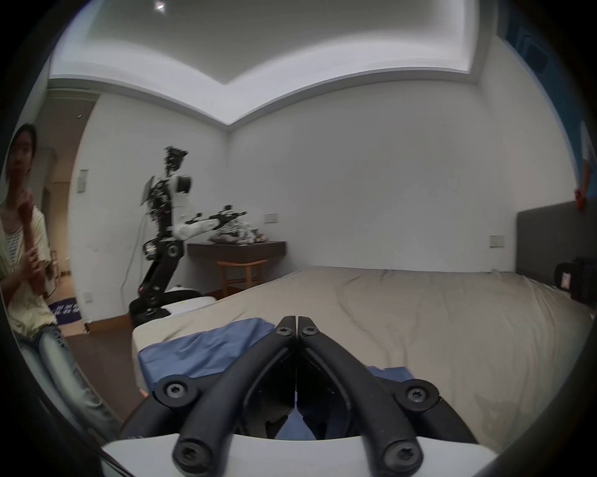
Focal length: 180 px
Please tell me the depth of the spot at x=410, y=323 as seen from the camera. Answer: 50.6 cm
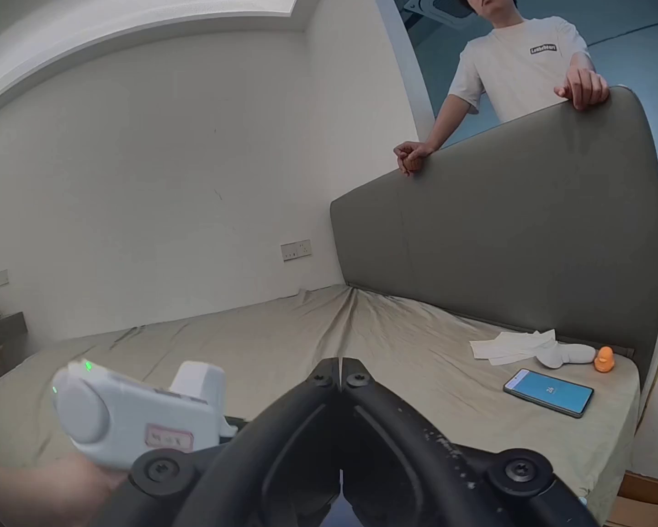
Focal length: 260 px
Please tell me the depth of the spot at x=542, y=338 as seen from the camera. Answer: 42.9 cm
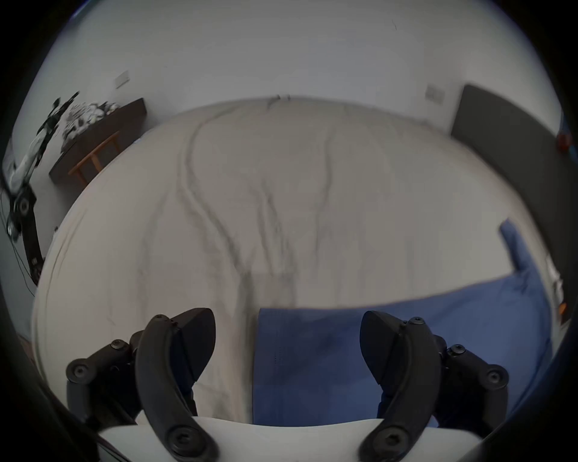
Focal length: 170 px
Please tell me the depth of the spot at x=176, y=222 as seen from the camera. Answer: 18.2 cm
